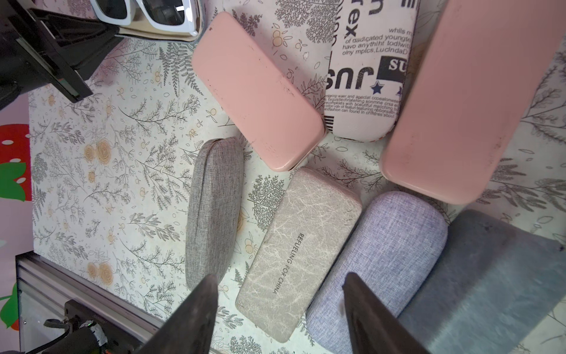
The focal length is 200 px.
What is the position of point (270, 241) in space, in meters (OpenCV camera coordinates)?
(-0.009, 0.059, 0.191)

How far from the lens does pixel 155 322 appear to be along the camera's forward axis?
11.26 inches

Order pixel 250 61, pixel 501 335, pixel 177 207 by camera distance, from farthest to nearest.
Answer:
pixel 177 207 → pixel 250 61 → pixel 501 335

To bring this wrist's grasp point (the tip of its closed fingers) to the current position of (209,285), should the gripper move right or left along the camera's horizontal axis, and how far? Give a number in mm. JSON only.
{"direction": "left", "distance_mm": 31}

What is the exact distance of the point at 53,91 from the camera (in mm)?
309

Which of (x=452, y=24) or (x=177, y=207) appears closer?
(x=452, y=24)

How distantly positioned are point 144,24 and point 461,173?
0.35 meters

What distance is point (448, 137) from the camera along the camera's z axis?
150mm

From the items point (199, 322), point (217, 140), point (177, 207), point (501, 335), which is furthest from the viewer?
point (177, 207)

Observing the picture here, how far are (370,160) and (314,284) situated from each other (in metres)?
0.12

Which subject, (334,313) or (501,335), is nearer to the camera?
(501,335)

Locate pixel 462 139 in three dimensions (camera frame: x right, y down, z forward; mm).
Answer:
(136, -25, 147)

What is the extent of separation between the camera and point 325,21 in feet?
0.63

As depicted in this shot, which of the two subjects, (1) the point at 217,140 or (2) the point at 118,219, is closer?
(1) the point at 217,140

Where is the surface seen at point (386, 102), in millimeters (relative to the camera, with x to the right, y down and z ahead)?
(85, -54, 159)

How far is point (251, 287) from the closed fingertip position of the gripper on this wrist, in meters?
0.12

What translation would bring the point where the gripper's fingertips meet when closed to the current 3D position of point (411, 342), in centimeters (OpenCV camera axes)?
(3.8, -0.5, -3.7)

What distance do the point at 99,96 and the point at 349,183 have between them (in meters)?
0.36

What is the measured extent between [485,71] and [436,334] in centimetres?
17.5

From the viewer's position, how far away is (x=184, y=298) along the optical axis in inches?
10.49

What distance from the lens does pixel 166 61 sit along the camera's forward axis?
252mm

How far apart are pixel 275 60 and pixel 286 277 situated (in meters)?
0.21

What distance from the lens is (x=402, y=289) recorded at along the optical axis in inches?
6.23

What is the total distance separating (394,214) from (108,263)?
15.49 inches

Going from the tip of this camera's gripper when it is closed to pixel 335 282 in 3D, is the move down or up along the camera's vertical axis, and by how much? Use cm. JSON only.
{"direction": "down", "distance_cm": 3.9}

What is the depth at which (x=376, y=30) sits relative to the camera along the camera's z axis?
6.03 inches

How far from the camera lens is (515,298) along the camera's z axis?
11.8 cm
